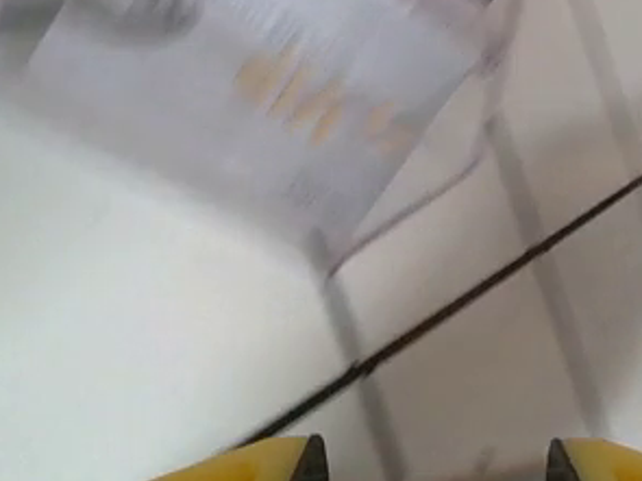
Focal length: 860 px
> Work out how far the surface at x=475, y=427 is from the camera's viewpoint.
approx. 25.2cm
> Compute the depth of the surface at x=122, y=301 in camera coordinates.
approx. 18.1cm
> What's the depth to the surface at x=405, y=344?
approx. 23.8cm
